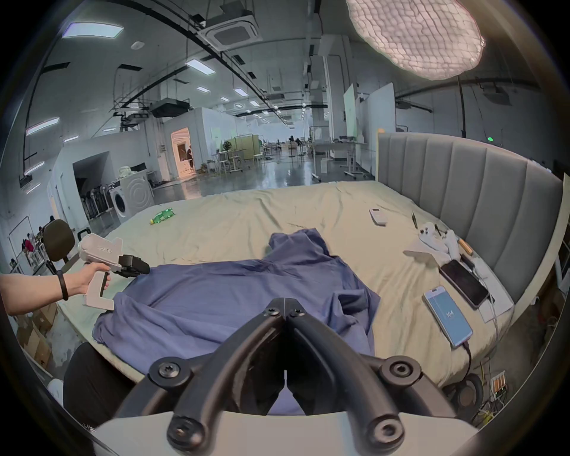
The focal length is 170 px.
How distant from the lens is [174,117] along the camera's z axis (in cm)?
532.3

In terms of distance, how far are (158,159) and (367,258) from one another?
8.271m

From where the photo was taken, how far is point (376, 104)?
91.28 inches

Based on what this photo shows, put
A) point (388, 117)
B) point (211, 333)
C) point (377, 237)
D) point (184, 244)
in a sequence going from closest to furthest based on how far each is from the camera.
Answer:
point (211, 333)
point (377, 237)
point (184, 244)
point (388, 117)

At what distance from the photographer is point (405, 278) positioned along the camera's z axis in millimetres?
329

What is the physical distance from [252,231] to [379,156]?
96.8cm

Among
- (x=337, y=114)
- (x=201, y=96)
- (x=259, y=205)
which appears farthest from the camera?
(x=201, y=96)

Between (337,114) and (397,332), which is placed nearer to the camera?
(397,332)

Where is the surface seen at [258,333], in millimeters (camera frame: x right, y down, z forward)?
(-13, 50, 69)

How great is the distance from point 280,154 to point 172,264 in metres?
6.655

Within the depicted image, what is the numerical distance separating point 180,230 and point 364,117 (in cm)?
414.5

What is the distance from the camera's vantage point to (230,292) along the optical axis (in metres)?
0.360

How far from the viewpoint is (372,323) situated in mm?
250

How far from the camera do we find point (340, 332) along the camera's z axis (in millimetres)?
238

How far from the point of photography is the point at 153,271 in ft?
1.404

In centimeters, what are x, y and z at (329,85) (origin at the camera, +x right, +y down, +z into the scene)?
(151.0, -490.4, 427.9)

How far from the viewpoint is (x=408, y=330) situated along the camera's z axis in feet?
0.722

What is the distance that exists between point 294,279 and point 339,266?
117mm

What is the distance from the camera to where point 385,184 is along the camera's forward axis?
3.127ft

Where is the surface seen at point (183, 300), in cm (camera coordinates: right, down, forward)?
(-24.5, 17.4, 33.4)

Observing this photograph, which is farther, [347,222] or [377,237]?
[347,222]

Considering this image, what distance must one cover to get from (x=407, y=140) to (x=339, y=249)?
70.2 centimetres

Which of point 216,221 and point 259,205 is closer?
point 216,221
